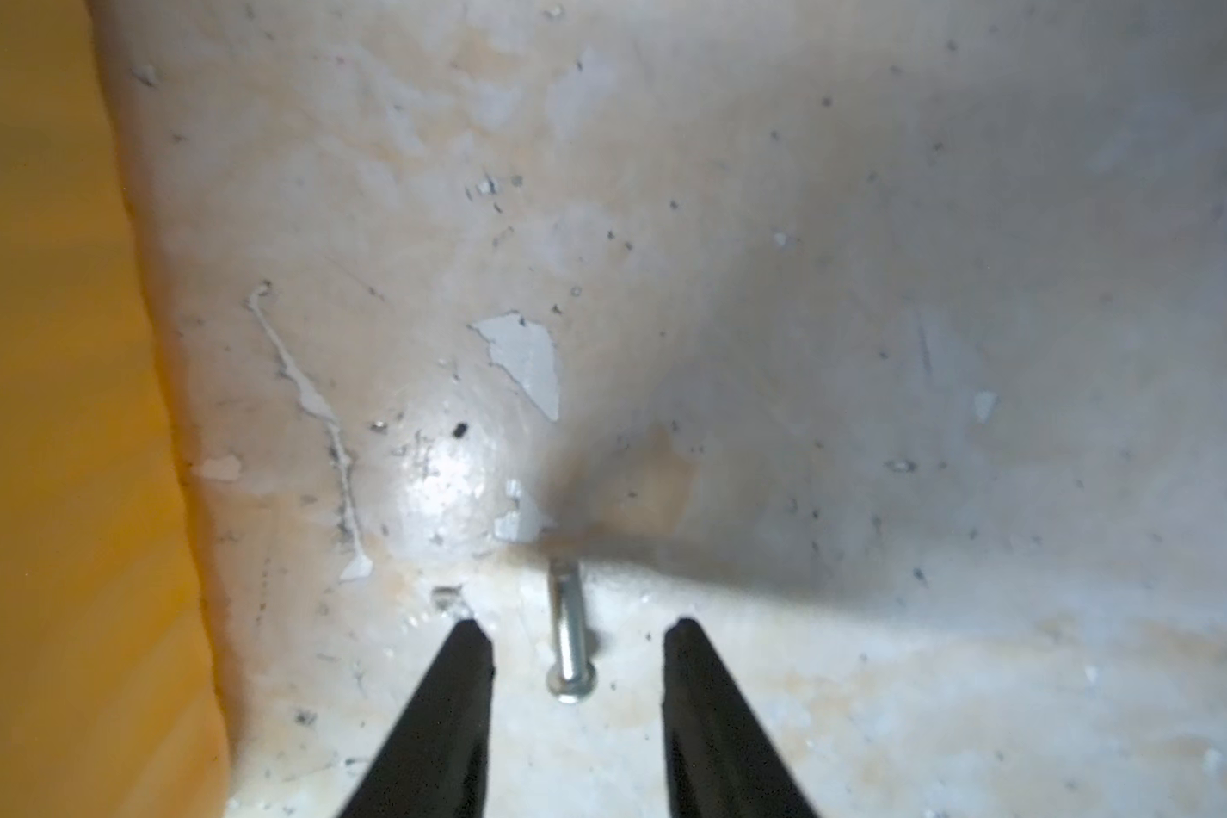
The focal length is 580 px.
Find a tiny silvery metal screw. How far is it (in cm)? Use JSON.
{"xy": [571, 680], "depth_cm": 11.3}
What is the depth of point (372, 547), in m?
0.111
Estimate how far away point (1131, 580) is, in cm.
10.2
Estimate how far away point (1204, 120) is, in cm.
8.5
